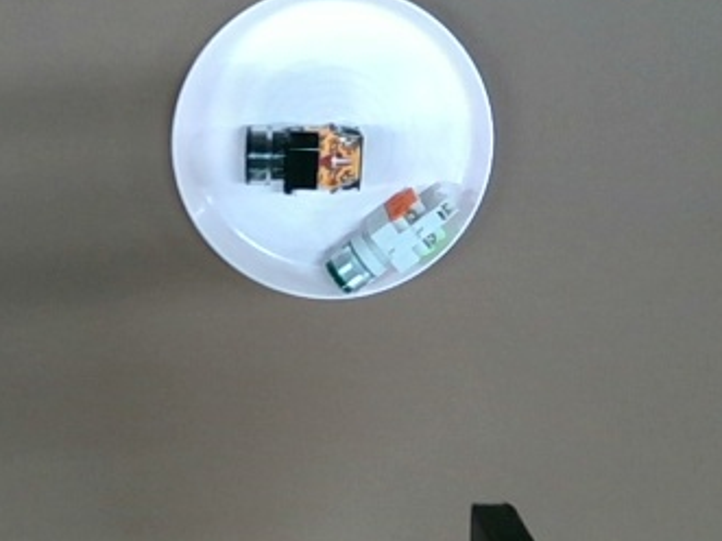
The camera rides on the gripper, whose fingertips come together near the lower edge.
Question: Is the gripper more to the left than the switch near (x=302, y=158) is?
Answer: yep

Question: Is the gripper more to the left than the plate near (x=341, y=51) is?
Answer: yep

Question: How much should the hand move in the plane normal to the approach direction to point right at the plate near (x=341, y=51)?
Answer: right 5.0 centimetres and up 11.6 centimetres

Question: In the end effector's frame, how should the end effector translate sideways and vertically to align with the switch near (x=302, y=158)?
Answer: right 2.7 centimetres and up 5.5 centimetres

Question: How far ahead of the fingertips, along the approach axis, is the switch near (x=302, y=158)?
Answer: 32.0 centimetres

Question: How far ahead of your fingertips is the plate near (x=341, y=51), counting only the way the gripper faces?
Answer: 33.7 centimetres

